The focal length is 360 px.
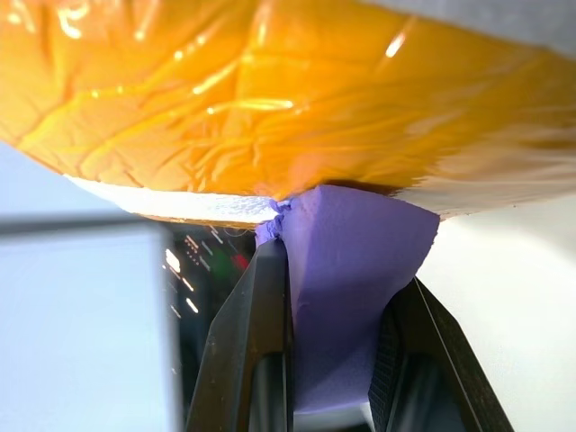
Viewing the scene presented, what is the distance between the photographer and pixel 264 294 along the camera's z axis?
2.62 inches

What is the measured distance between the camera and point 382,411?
0.071 metres

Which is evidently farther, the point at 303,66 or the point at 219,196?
the point at 219,196

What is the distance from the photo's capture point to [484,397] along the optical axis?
5.8 centimetres

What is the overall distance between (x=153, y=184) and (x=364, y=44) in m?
0.053

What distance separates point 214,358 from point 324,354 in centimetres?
2.3

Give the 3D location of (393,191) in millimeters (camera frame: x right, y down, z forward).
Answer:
(20, -5, 67)

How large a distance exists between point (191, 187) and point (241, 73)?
37 millimetres

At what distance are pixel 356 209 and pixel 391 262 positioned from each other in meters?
0.013

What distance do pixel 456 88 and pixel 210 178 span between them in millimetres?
44

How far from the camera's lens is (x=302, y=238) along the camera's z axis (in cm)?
6.6

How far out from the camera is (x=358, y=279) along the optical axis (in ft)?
0.215

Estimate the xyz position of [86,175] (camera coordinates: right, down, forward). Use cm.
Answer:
(-4.2, -0.9, 7.4)

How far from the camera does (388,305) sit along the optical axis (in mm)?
70

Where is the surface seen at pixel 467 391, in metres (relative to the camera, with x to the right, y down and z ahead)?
(0.030, 0.029, 0.058)

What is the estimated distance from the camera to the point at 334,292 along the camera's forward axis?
0.066 m

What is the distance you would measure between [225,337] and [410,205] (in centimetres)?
4.0

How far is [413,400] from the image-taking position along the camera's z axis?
2.57 inches

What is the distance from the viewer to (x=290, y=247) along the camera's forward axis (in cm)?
7.3

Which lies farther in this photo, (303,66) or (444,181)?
(444,181)
